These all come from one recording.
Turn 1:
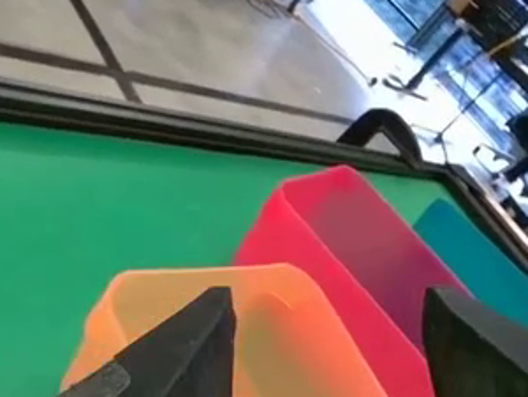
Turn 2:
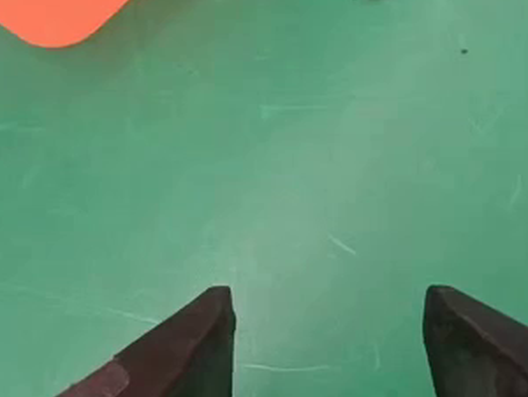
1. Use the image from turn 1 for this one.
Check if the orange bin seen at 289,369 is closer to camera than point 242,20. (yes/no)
Yes.
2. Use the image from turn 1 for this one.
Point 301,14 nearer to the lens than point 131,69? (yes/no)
No.
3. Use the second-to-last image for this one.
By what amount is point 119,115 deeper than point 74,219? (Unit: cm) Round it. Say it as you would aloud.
Seven centimetres.
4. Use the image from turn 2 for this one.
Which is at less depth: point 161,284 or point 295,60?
Point 161,284.
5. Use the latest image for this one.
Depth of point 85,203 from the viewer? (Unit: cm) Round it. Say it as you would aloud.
Nineteen centimetres.
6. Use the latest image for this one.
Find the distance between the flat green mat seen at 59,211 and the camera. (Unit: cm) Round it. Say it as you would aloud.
Nineteen centimetres.
